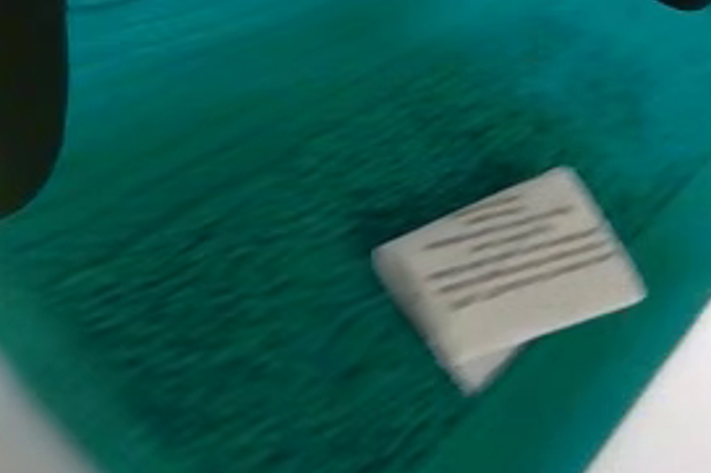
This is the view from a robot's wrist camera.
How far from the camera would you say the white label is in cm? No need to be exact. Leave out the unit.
17
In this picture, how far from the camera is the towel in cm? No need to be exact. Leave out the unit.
16
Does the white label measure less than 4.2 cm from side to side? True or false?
true
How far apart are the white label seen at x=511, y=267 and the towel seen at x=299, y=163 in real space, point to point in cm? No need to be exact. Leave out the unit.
4
